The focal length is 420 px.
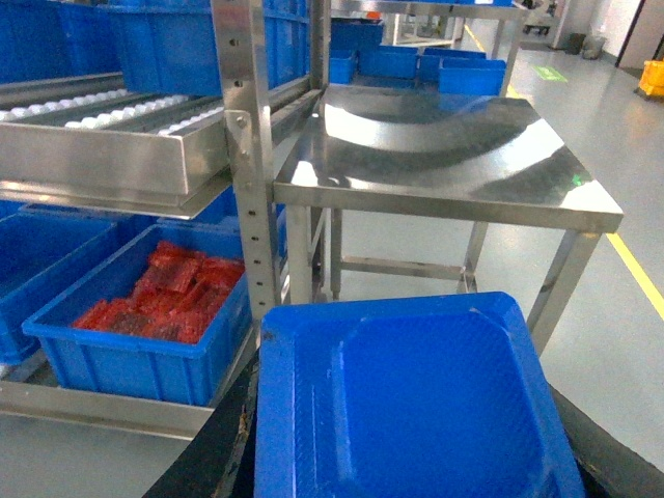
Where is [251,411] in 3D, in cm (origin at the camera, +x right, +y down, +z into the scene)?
(-1.5, 2.5, 6.8)

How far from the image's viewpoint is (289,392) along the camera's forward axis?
0.065 meters

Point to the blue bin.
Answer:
(47, 260)

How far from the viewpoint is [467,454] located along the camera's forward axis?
0.202 feet

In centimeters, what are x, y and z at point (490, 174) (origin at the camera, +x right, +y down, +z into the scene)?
(26.3, -15.0, 73.7)

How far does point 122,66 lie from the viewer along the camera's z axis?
0.917m

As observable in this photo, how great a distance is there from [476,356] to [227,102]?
22.28 inches

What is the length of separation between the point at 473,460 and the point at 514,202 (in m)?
0.655

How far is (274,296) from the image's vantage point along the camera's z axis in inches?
30.47

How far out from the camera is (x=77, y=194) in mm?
520

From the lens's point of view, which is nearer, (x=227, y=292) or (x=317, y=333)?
(x=317, y=333)

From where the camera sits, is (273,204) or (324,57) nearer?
(273,204)

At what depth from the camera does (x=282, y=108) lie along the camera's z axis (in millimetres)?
895

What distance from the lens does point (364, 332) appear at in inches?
2.70

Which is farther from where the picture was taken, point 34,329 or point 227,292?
point 227,292

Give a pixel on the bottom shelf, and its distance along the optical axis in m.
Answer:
(99,408), 0.836 m

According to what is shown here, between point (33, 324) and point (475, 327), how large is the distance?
915 mm

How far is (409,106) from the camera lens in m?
1.055

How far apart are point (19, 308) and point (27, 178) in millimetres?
489
